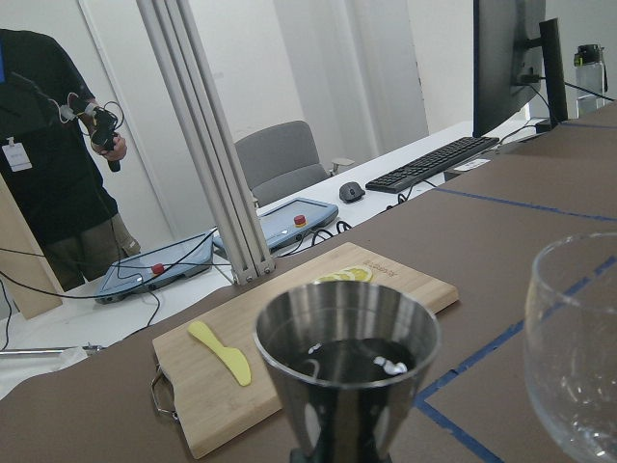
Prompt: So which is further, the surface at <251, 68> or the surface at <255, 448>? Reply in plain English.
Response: the surface at <251, 68>

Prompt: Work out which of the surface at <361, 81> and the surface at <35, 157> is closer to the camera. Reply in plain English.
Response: That's the surface at <35, 157>.

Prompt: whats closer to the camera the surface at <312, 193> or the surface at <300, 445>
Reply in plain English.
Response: Closer: the surface at <300, 445>

